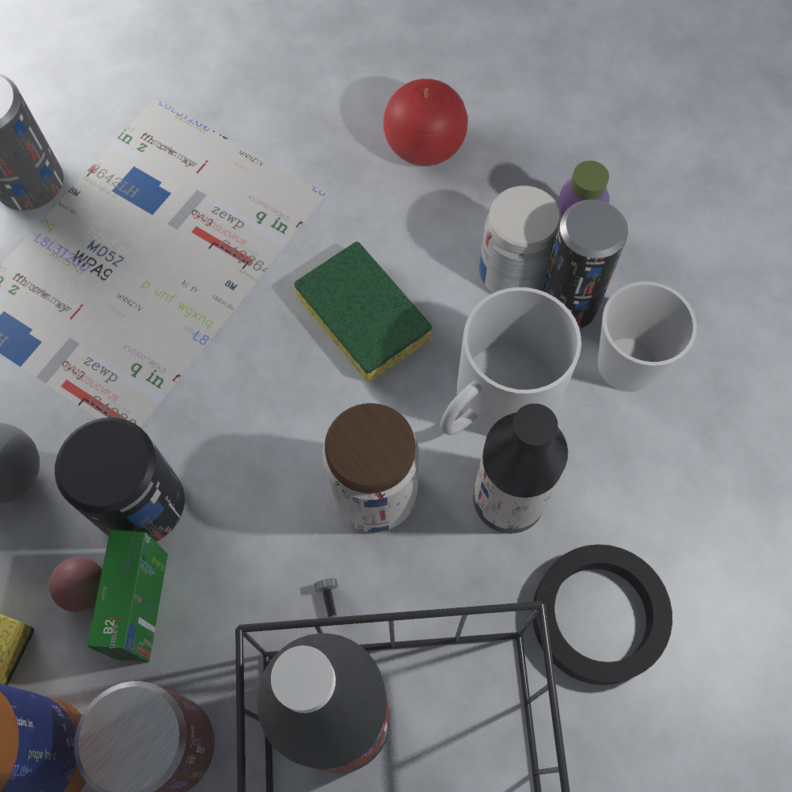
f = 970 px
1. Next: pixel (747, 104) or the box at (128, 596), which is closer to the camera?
box at (128, 596)
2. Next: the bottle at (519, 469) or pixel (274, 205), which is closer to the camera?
bottle at (519, 469)
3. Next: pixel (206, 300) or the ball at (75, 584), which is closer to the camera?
ball at (75, 584)
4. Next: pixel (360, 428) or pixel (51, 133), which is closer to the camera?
pixel (360, 428)
